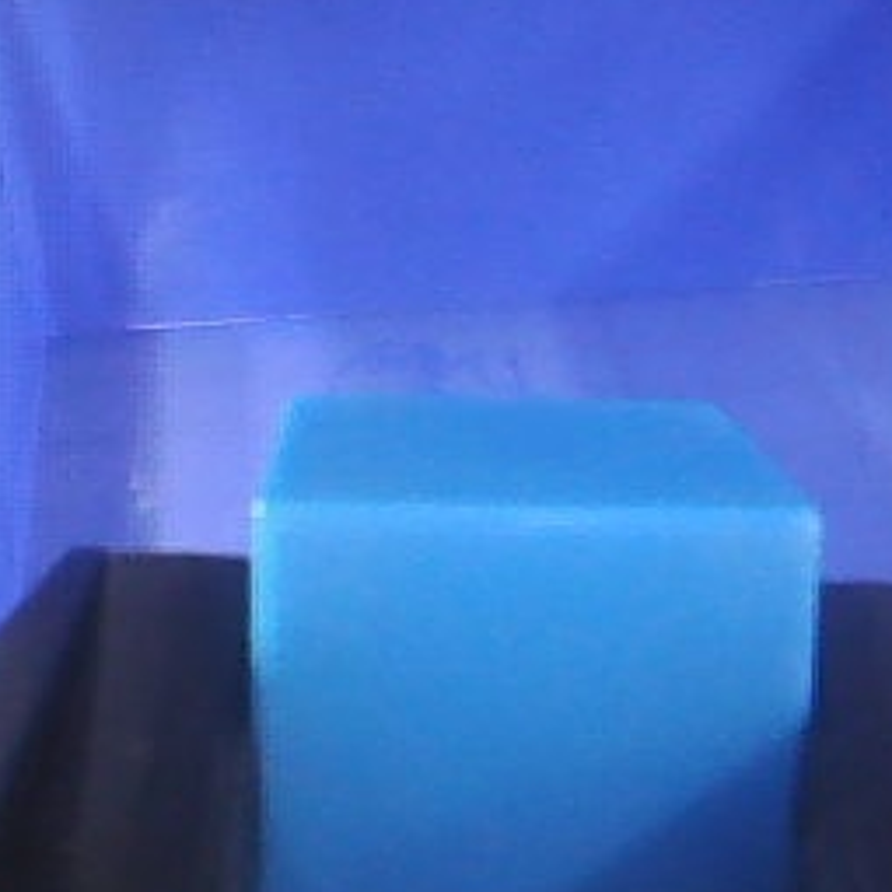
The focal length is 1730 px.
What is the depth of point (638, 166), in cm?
58.0
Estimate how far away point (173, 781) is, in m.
0.09
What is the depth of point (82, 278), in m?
0.57
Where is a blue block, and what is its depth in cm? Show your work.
Pixel: (536, 610)
Edges: (260, 717), (806, 717)
Apparent size = 806 - 260 = 546 px
Actual size ≈ 3.2 cm
Depth = focal length * actual size / apparent size = 1730 * 3.2 / 546 = 10.1 cm
